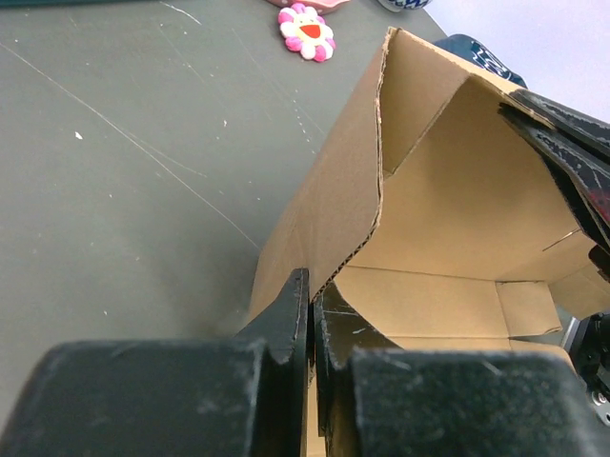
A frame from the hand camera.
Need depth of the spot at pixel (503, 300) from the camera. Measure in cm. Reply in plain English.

The spot at pixel (503, 300) sits 36.7 centimetres from the camera.

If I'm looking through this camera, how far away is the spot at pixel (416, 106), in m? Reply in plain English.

In this image, the depth of the spot at pixel (416, 106) is roughly 0.149 metres.

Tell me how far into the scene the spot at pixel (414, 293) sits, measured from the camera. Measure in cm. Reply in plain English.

The estimated depth of the spot at pixel (414, 293) from the camera is 32.6 centimetres.

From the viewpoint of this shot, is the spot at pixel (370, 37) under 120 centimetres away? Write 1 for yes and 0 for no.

1

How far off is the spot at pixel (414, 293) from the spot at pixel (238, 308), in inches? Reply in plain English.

Straight-line distance, the spot at pixel (238, 308) to the spot at pixel (414, 293): 6.1 inches.

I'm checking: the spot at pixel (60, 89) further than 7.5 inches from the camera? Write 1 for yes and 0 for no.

1

